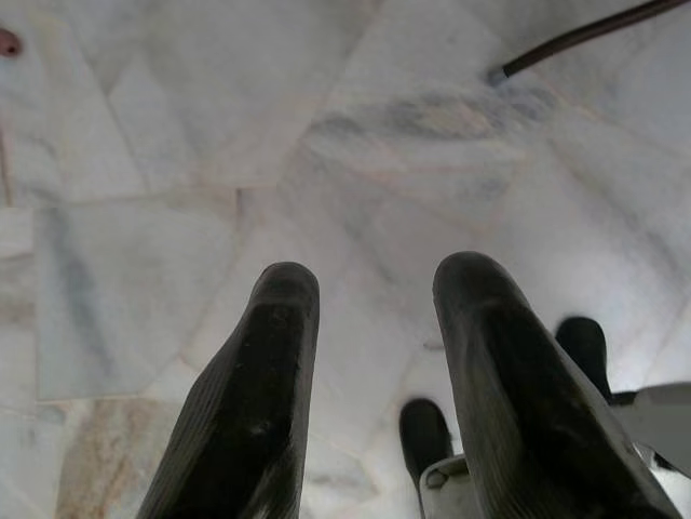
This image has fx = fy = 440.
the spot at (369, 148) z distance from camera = 695 mm
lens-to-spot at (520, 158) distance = 676 mm
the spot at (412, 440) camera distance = 628 mm
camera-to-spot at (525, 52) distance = 691 mm
